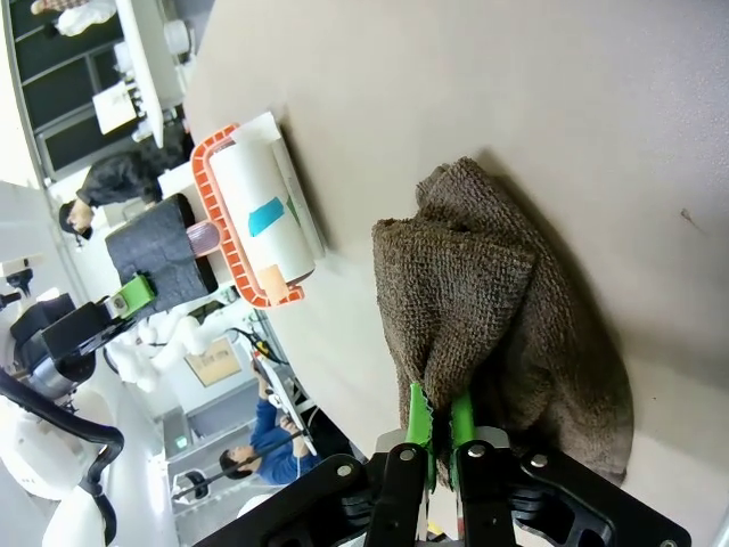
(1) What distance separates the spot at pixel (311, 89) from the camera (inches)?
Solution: Roughly 8.6 inches.
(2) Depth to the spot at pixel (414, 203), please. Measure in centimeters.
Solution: The spot at pixel (414, 203) sits about 18.6 centimeters away.
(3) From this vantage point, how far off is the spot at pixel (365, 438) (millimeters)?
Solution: That's 519 millimeters.
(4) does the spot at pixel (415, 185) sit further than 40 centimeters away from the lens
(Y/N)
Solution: N
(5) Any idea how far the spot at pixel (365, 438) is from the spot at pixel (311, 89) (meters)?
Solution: I get 0.433 meters.
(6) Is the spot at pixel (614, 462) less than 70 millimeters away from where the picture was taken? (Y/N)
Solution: N
